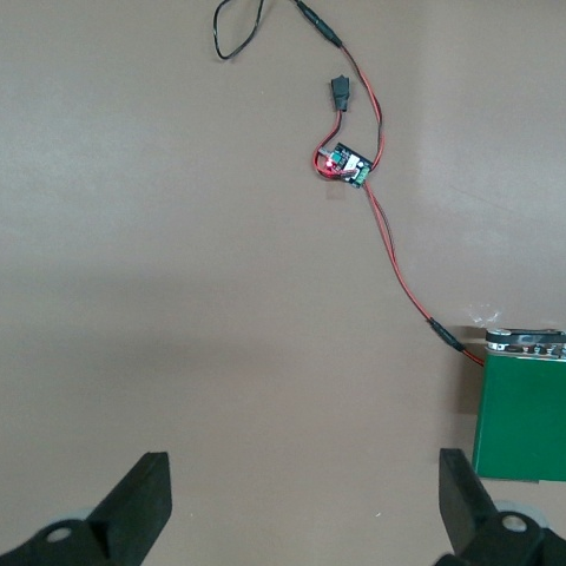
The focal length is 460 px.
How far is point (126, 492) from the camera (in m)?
0.122
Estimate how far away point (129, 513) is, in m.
0.120
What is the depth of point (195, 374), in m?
0.585
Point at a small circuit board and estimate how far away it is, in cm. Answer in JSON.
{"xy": [344, 162], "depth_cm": 54.5}
